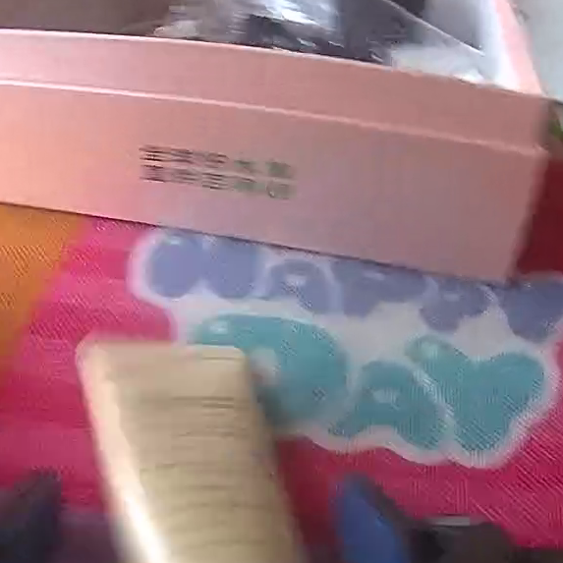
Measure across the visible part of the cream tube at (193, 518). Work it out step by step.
Real size ≈ 3.4 cm
Edge pixels: (115, 541), (283, 493)
Size in pixels = √((283 − 115)² + (541 − 493)²) = 175 px
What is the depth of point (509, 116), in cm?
19.2
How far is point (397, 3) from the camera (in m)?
0.33
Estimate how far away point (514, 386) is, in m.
0.19
